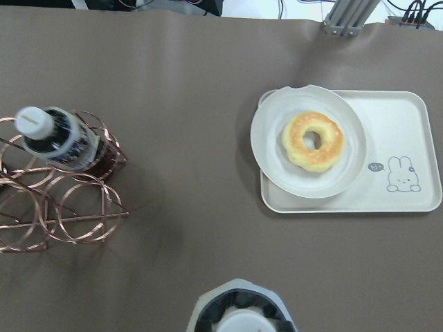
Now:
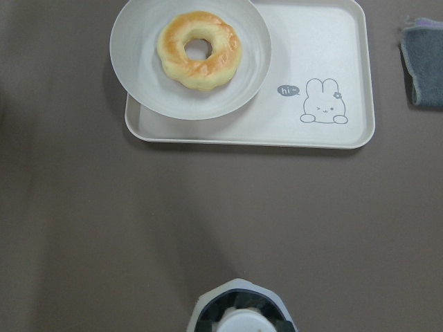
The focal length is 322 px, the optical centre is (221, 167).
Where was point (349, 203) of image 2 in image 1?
[427, 252]
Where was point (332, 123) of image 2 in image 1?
[410, 191]
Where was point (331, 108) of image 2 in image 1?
[408, 180]
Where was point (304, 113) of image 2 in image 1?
[389, 184]
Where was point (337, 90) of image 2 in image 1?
[410, 165]
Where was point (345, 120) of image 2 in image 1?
[419, 188]
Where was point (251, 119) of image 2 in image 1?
[352, 191]
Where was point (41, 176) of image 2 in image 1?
[203, 242]
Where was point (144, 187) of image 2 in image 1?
[280, 247]
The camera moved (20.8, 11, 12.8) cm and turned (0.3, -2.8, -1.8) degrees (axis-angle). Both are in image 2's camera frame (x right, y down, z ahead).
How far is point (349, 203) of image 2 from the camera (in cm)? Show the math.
Match in image 1: (427, 252)
Lens distortion: small
Corrected for the turn = (427, 252) rotated by (-0.3, 2.8, 1.8) degrees = (447, 264)
Disparity in x = 447 - 349 = 98 px
Pixels from centre = 447 - 221 = 226 px
Depth = (focal length * move right - pixels from centre * move ahead) / disparity = (322 * 20.8 - 226 * 12.8) / 98 = (6697.6 - 2892.8) / 98 = 3804.8 / 98 = 38.8 cm
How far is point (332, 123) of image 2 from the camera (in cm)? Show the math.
Match in image 1: (410, 191)
Lens distortion: small
Corrected for the turn = (410, 191) rotated by (-0.3, 2.8, 1.8) degrees = (431, 200)
Disparity in x = 431 - 332 = 99 px
Pixels from centre = 431 - 221 = 210 px
Depth = (focal length * move right - pixels from centre * move ahead) / disparity = (322 * 20.8 - 210 * 12.8) / 99 = (6697.6 - 2688) / 99 = 4009.6 / 99 = 40.5 cm
